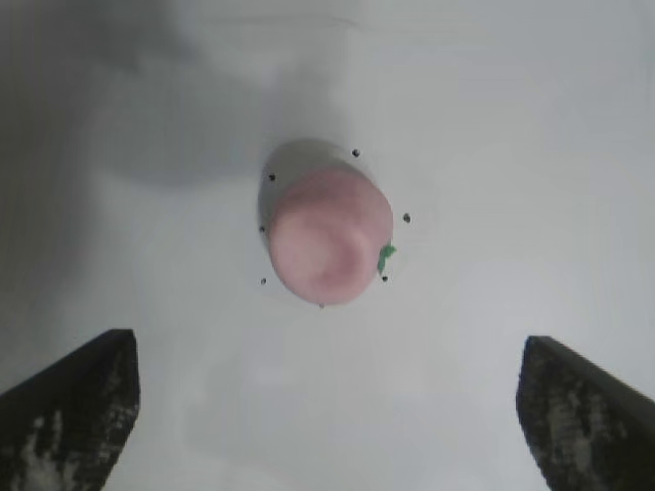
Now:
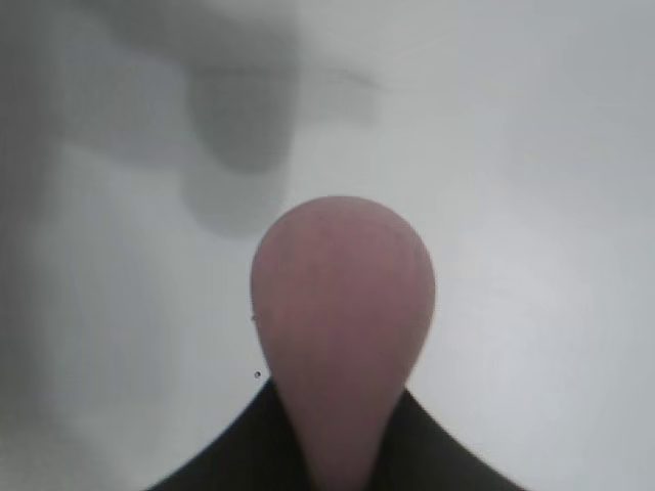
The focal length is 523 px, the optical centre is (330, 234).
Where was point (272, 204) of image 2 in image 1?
[268, 125]
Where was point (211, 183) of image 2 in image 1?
[214, 108]
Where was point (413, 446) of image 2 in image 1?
on the gripper
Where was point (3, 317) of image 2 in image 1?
[26, 237]
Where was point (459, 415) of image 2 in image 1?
[442, 324]
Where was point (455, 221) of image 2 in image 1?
[433, 137]
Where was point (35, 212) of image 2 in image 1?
[59, 137]
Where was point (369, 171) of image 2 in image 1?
[355, 93]
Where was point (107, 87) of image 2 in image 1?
[126, 24]
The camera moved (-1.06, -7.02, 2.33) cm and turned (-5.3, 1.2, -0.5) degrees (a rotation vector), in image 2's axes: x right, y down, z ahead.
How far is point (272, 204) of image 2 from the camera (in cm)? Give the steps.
In image 1: (268, 125)
Lens distortion: small
Without the rotation = (268, 125) rotated by (5.3, -1.2, 0.5) degrees = (256, 72)
Parallax in y = 72 − 204 = -132 px
Pixels from centre = 72 − 234 = -162 px
Depth = (focal length × move down − pixels from centre × move ahead) / parallax = (523 × (-7.02) − (-162) × 2.33) / (-132) = (-3671.46 − (-377.46)) / (-132) = -3294 / (-132) = 25.0 cm
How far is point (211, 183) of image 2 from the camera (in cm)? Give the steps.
In image 1: (214, 108)
Lens distortion: small
Without the rotation = (214, 108) rotated by (5.3, -1.2, 0.5) degrees = (200, 54)
Parallax in y = 54 − 183 = -129 px
Pixels from centre = 54 − 234 = -180 px
Depth = (focal length × move down − pixels from centre × move ahead) / parallax = (523 × (-7.02) − (-180) × 2.33) / (-129) = (-3671.46 − (-419.4)) / (-129) = -3252.06 / (-129) = 25.2 cm
